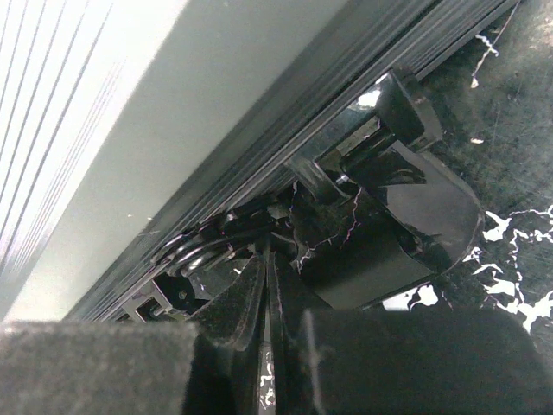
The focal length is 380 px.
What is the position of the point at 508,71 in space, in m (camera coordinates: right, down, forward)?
(0.069, -0.040, 0.111)

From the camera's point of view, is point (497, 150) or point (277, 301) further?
point (497, 150)

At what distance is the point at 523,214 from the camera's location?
11.8 centimetres

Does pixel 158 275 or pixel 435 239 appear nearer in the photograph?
pixel 435 239

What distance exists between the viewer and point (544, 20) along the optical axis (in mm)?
104

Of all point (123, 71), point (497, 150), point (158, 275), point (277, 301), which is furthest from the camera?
point (158, 275)

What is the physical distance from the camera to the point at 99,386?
30 mm

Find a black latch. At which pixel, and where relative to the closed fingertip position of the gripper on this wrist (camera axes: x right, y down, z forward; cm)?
[403,203], offset (3.8, -2.2, -4.6)

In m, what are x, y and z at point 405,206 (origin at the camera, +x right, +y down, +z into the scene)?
(0.036, 0.000, 0.104)

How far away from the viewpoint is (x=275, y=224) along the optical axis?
13.9 centimetres

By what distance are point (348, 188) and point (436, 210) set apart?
0.084 feet

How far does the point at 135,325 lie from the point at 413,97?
0.248 feet

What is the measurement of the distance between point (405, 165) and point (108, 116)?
70mm

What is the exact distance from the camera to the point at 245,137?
67 mm

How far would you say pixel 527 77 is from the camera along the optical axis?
109 mm

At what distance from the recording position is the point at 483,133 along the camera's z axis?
119mm

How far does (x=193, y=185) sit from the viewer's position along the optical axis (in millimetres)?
75

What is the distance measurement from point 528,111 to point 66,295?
0.15 meters
